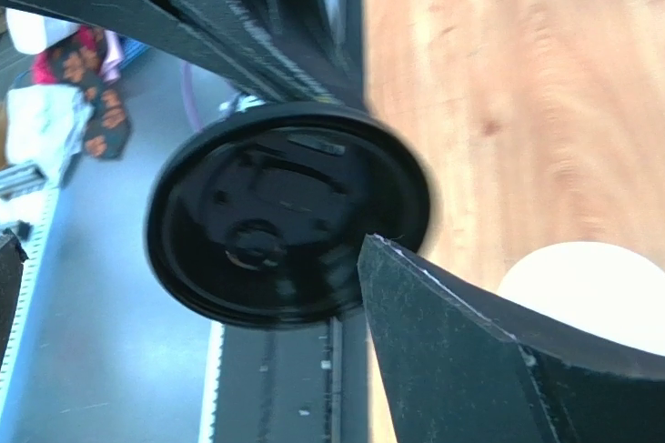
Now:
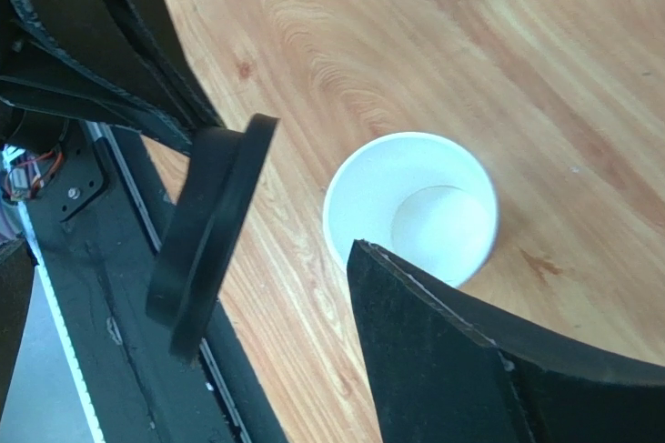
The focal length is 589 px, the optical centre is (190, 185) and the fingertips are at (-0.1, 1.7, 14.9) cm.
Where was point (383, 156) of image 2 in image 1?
[586, 257]
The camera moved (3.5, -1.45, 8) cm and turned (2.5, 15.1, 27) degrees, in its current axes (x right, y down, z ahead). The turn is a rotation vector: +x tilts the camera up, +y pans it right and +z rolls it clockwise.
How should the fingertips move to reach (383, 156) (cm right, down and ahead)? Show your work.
Same point in image 1: (586, 257)
Lens distortion: small, but there's too little parallax to triangulate reliably
Depth: about 33.5 cm
Right of the camera = (x - centre x) * depth / focal length = (383 - 190) * 33.5 / 589 = 11.0 cm
Down from the camera = (y - centre y) * depth / focal length = (156 - 185) * 33.5 / 589 = -1.6 cm
Offset = (right, down, depth) - fingertips = (11.0, -1.6, 33.5) - (-0.1, 1.7, 14.9) = (11.1, -3.3, 18.6) cm
Between the fingers? no
